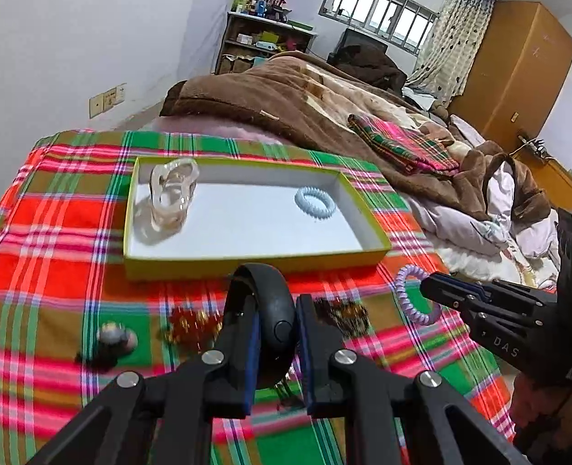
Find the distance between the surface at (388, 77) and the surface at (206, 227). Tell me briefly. I'd say 2.390 m.
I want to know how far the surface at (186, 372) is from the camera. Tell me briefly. Its depth is about 0.068 m.
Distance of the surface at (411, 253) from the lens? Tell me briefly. About 0.365 m.
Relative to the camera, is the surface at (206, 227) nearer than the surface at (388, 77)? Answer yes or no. yes
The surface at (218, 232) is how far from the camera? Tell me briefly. The surface at (218, 232) sits about 0.284 m away.
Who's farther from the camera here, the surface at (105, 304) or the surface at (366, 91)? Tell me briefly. The more distant is the surface at (366, 91).
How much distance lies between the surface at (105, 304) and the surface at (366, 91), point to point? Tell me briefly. Around 1.790 m, point to point.
